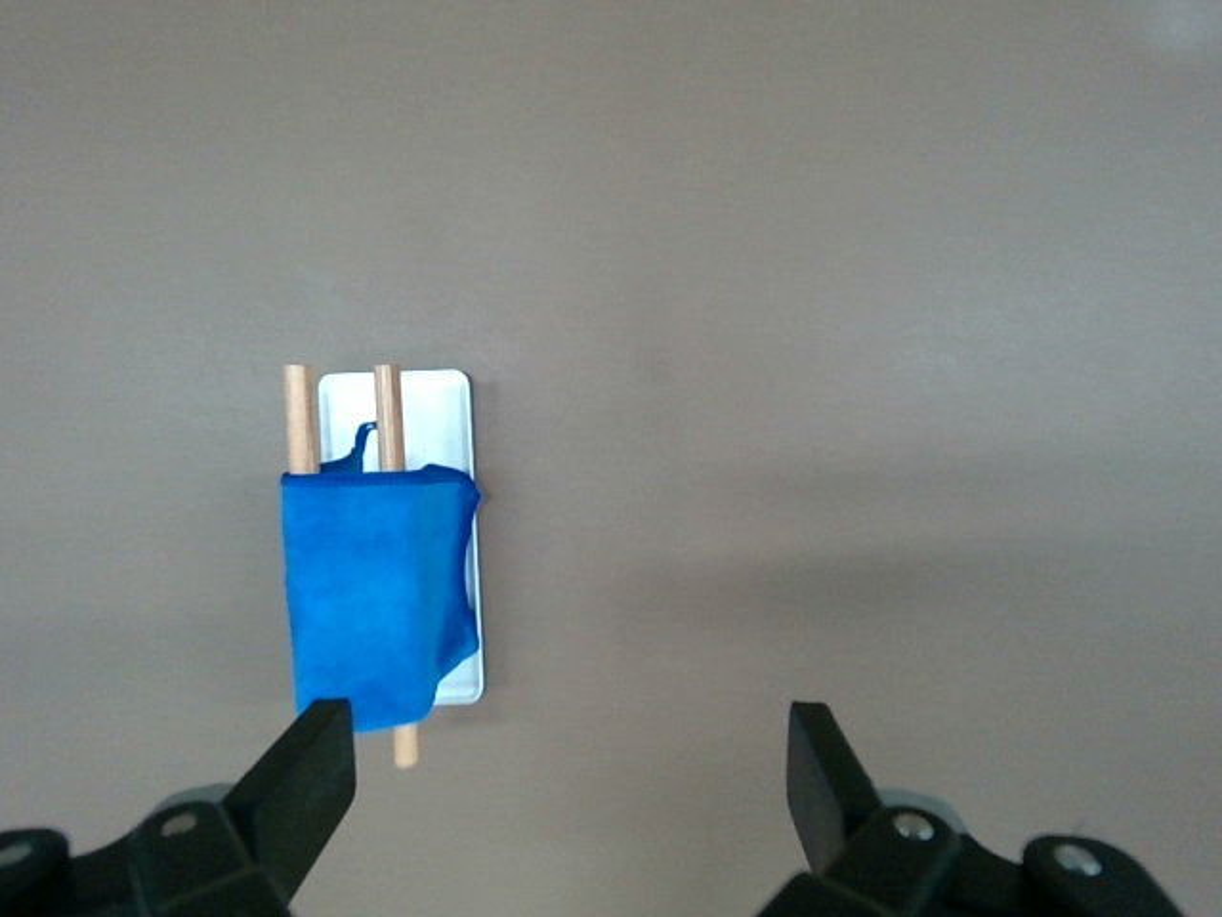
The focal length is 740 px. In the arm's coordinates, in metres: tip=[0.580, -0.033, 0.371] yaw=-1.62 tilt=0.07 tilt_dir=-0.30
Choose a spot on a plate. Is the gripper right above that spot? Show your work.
Plate: at (434, 409)
Where the gripper would land: (595, 543)
Gap right in the image ≈ -0.112 m
Gap up in the image ≈ 0.098 m
Image right, in the arm's axes = (cos(yaw), sin(yaw)) = (cos(-1.62), sin(-1.62)) = (-0.049, -0.999)
Image up, in the arm's axes = (-sin(yaw), cos(yaw)) = (0.999, -0.049)
Move = gap right × image right + gap up × image up = -0.112 × (-0.049, -0.999) + 0.098 × (0.999, -0.049) = (0.103, 0.107) m
Goal = tip + move = (0.580, -0.033) + (0.103, 0.107) = (0.683, 0.074) m
Length of the move = √(0.103² + 0.107²) = 0.149 m
Lined up (within 0.02 m)? 0.149 ≥ 0.02, so no
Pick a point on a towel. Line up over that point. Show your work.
Towel: at (375, 581)
Where the gripper would land: (595, 543)
Gap right in the image ≈ -0.125 m
Gap up in the image ≈ -0.006 m
Image right, in the arm's axes = (cos(yaw), sin(yaw)) = (cos(-1.62), sin(-1.62)) = (-0.049, -0.999)
Image up, in the arm's axes = (-sin(yaw), cos(yaw)) = (0.999, -0.049)
Move = gap right × image right + gap up × image up = -0.125 × (-0.049, -0.999) + (-0.006) × (0.999, -0.049) = (0.000, 0.125) m
Goal = tip + move = (0.580, -0.033) + (0.000, 0.125) = (0.580, 0.092) m
Length of the move = √(0.000² + 0.125²) = 0.125 m
Lined up to begin with (within 0.02 m)? 0.125 ≥ 0.02, so no
